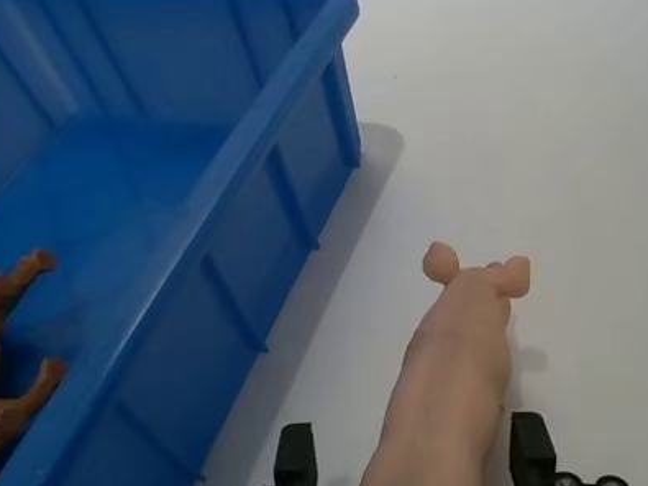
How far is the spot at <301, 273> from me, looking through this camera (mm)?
Somewhere near 248 mm.
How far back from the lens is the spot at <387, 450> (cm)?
Approximately 14.6 cm.
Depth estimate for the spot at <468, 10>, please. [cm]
Roughly 34.4 cm.
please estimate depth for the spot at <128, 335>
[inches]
About 6.0 in.
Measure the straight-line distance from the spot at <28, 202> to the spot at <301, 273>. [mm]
roughly 140 mm
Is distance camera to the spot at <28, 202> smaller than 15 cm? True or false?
False
